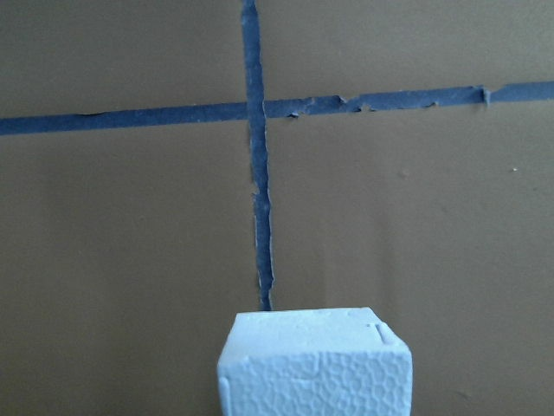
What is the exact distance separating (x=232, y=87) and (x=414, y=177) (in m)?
0.114

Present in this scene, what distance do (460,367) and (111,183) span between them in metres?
0.224

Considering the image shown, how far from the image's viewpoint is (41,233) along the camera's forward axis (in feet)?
0.770

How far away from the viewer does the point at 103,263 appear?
23.3cm

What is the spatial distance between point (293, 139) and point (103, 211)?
11.8 centimetres

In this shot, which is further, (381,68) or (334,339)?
(381,68)

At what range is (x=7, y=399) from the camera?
23.7 centimetres

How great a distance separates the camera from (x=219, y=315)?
0.752ft

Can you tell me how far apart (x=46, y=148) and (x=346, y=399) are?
0.715 ft

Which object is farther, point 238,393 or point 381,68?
point 381,68

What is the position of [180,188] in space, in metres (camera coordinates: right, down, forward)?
(-0.056, -0.010, 0.230)

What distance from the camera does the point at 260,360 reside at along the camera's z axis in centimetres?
10.2

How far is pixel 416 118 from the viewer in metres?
0.222

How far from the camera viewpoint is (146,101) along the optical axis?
23.0cm

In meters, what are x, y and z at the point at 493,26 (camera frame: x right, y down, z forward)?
(0.119, -0.099, 0.219)

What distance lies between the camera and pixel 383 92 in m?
0.223

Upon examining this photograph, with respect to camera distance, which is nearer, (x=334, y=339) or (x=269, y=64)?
(x=334, y=339)

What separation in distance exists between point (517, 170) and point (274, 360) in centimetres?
18.6

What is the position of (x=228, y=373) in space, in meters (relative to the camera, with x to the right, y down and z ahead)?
(-0.013, 0.043, 0.103)

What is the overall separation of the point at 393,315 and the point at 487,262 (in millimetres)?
60

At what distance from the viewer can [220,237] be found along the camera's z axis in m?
0.229
